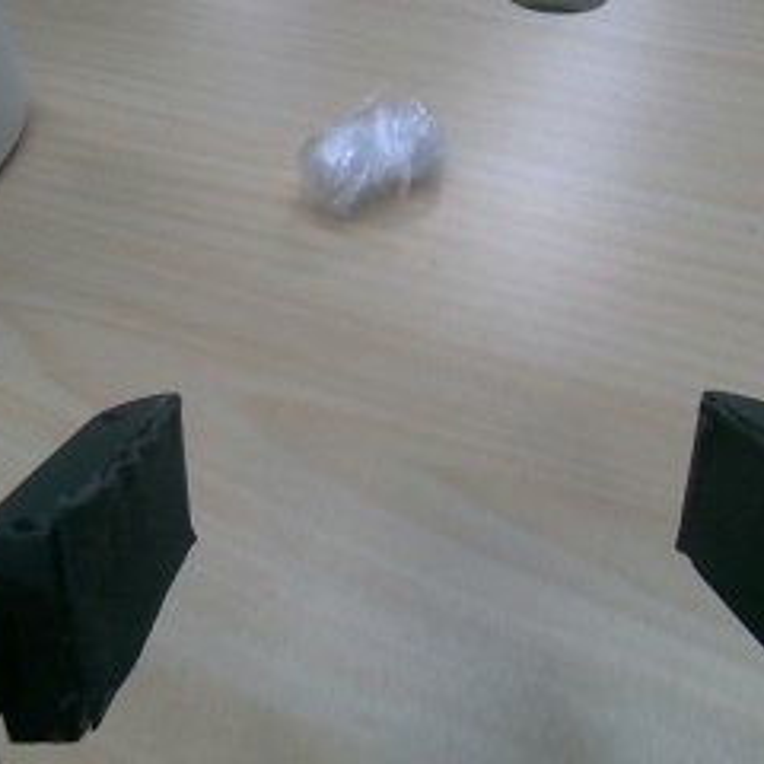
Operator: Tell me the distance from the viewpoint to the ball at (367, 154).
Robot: about 0.221 m
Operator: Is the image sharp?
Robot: No, it looks soft and somewhat blurry.
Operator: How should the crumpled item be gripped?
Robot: Gently, from both sides
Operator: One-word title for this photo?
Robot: Reaching
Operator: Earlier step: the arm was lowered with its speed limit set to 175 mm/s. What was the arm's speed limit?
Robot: The speed limit was set to 175 mm/s.
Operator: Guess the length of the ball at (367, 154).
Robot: about 0.052 m
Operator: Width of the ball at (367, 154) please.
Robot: about 0.030 m
